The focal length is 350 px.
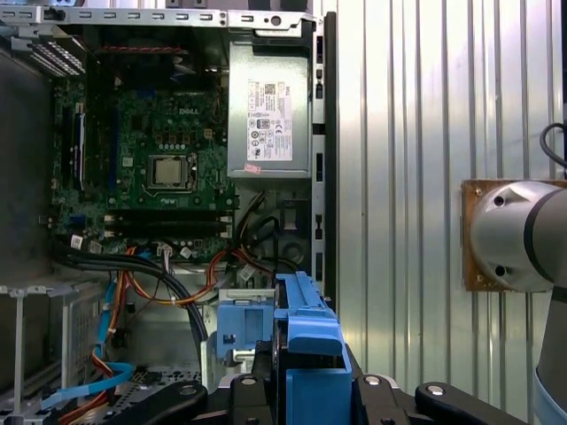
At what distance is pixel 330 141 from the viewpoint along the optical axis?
322 millimetres

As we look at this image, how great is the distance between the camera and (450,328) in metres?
0.49

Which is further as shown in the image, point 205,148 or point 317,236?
point 205,148

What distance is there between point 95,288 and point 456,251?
472 mm

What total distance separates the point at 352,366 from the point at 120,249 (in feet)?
1.36

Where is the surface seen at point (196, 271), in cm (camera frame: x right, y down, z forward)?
(-11.7, 7.2, 46.6)

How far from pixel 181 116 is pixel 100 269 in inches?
8.68

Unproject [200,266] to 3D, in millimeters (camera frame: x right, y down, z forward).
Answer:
(-111, 67, 466)

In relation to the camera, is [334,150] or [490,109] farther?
[490,109]

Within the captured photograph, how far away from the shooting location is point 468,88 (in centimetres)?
50.6

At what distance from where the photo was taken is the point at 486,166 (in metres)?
0.50

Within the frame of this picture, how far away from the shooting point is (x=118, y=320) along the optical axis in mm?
436

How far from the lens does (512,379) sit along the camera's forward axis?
49.4 cm

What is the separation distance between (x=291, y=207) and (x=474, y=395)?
1.224 ft

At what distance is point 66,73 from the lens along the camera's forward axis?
449 mm

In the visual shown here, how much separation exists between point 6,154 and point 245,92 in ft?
0.93

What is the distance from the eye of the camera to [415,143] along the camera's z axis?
19.72 inches

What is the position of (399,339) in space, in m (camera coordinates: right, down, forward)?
(0.163, 0.173, 0.492)

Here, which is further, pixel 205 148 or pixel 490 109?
pixel 490 109

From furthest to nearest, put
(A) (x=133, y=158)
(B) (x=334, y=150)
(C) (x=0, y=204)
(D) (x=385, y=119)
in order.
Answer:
(D) (x=385, y=119) > (A) (x=133, y=158) > (C) (x=0, y=204) > (B) (x=334, y=150)

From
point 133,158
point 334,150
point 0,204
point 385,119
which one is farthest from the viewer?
point 385,119

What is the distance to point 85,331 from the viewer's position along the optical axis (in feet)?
1.21

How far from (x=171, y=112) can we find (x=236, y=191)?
13.7cm
